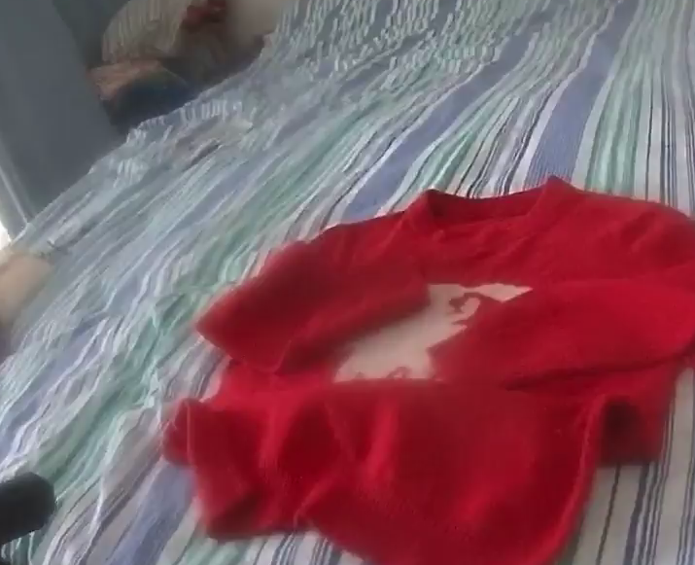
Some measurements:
Question: I need to know if the spot at (376,31) is closer than 2000 mm to the camera.
Answer: Yes

Question: Does the camera see the spot at (81,183) from a shorter distance than the spot at (10,467)?
Answer: No

Question: So how far away from us is the spot at (190,237) in this picture? Measure in mm.
Answer: 551 mm

Question: Range to the spot at (8,429)? Measure in mm.
Answer: 413 mm

Question: How far is the spot at (81,183) to the spot at (8,429)? Measure in mm.
Answer: 431 mm

